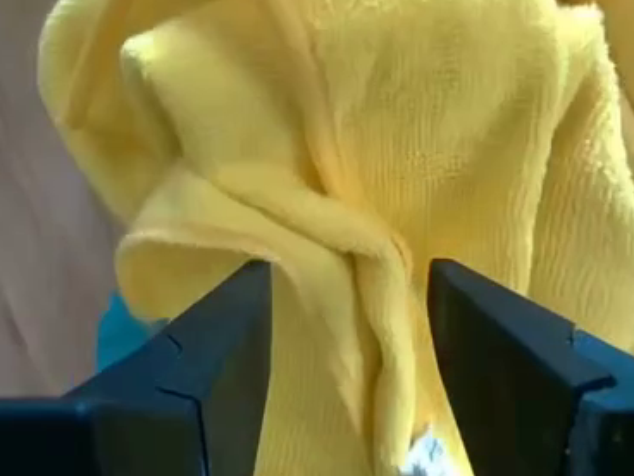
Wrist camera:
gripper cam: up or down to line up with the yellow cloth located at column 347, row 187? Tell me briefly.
Up.

